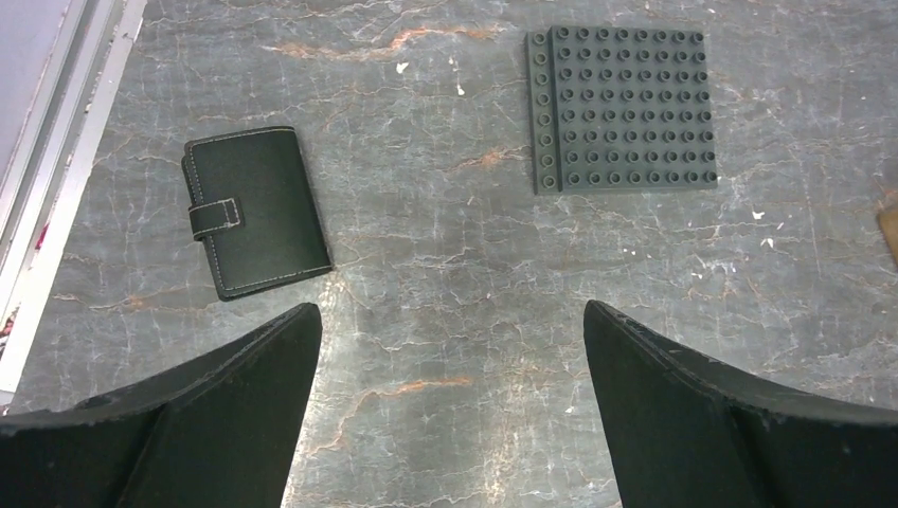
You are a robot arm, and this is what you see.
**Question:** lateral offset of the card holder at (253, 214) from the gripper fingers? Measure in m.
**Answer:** left 0.131 m

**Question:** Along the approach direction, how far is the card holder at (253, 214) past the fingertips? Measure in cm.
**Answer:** 13.3 cm

